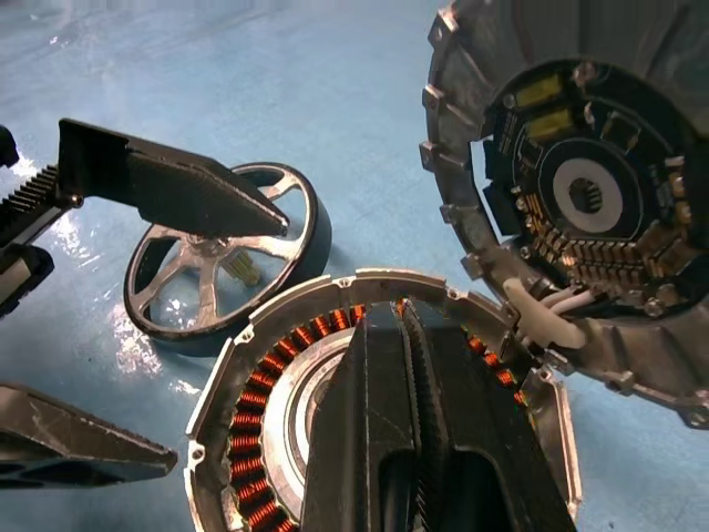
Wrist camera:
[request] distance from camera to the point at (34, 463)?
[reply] 0.080 meters.
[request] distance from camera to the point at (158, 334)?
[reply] 0.155 meters.
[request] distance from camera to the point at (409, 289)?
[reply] 0.142 meters.
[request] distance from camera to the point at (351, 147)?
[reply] 0.258 meters.
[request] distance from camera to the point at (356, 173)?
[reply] 0.239 meters.
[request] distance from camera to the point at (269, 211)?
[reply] 0.142 meters.
